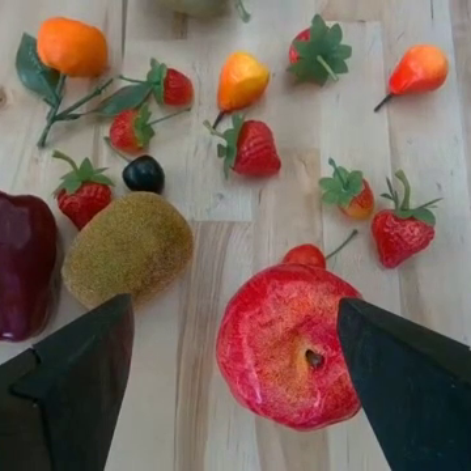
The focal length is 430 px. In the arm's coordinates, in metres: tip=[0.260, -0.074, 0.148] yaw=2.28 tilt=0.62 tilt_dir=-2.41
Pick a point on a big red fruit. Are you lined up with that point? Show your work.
Big red fruit: at (285, 343)
Where the gripper would land if lowered vertically: (224, 333)
Error right in the image ≈ 0.026 m
Error up in the image ≈ -0.005 m
Image right, in the arm's axes = (cos(yaw), sin(yaw)) = (cos(2.28), sin(2.28)) = (-0.651, 0.759)
Image up, in the arm's axes = (-sin(yaw), cos(yaw)) = (-0.759, -0.651)
Move = error right × image right + error up × image up = 0.026 × (-0.651, 0.759) + (-0.005) × (-0.759, -0.651) = (-0.013, 0.023) m
Target = tip + move = (0.260, -0.074) + (-0.013, 0.023) = (0.247, -0.051) m
Length of the move = √((-0.013)² + 0.023²) = 0.026 m
Lined up (within 0.02 m)? 0.026 ≥ 0.02, so no
